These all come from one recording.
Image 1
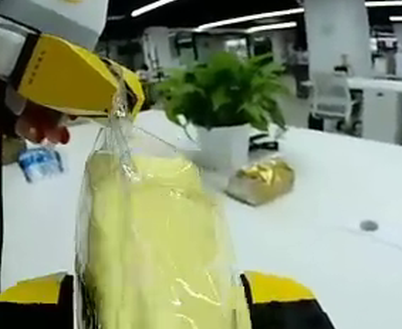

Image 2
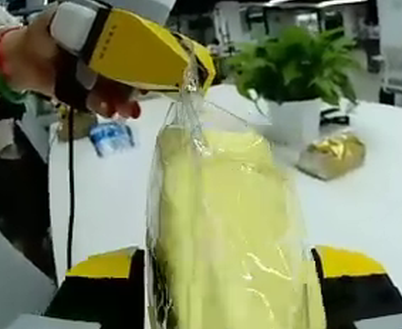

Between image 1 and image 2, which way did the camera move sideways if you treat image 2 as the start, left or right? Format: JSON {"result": "right"}
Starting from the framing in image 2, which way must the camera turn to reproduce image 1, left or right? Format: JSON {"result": "right"}
